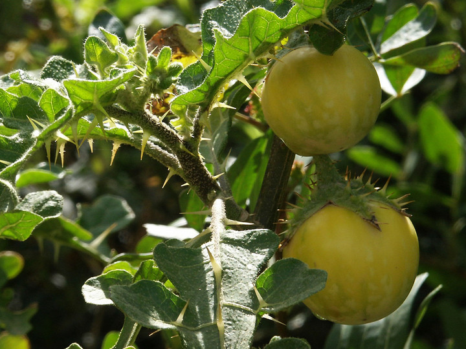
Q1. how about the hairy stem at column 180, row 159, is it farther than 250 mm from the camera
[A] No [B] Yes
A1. A

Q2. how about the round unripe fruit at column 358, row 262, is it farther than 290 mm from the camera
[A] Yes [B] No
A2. B

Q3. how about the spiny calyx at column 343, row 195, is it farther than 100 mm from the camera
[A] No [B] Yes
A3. B

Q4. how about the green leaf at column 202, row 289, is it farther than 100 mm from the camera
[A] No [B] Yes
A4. B

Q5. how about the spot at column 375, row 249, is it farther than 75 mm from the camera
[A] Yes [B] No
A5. A

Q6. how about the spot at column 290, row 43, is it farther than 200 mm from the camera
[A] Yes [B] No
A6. B

